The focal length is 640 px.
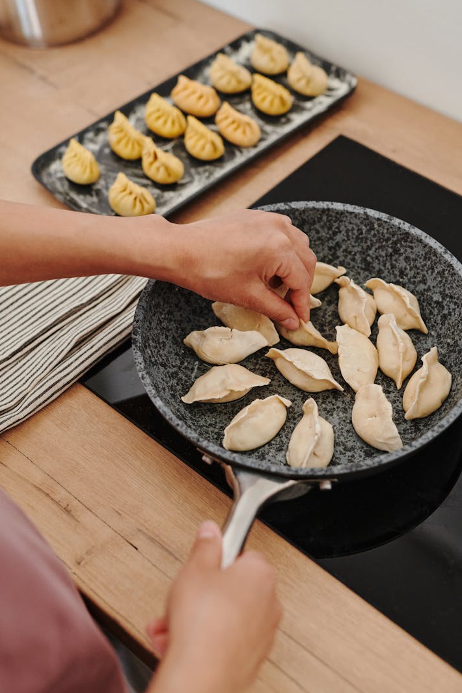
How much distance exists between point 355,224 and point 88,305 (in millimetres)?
359

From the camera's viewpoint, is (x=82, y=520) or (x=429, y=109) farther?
(x=429, y=109)

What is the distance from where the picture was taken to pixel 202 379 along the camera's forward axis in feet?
2.39

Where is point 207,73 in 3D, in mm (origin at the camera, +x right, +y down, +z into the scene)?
(-42, -498, 1163)

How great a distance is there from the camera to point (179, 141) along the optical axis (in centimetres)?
106

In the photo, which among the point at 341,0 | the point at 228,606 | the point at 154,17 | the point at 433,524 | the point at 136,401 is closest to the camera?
the point at 228,606

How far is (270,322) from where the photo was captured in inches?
30.7

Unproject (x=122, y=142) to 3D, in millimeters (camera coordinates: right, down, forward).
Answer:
(-175, -328, 1021)

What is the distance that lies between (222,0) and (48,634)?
122cm

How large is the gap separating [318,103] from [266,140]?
13 centimetres

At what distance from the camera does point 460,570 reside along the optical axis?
61 cm

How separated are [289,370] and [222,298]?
12 cm

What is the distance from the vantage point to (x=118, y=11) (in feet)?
4.26

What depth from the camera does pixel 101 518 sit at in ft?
2.16

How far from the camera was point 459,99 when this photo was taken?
1.05 metres

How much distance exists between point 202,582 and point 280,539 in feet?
0.65

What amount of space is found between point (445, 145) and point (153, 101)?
0.49 metres

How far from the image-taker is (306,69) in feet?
3.60

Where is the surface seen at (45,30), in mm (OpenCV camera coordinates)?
(-348, -591, 1192)

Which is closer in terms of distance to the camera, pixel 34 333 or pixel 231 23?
pixel 34 333

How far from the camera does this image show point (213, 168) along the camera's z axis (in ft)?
3.32

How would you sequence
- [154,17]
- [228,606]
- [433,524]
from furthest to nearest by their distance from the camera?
[154,17]
[433,524]
[228,606]

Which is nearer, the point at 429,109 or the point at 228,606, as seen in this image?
the point at 228,606
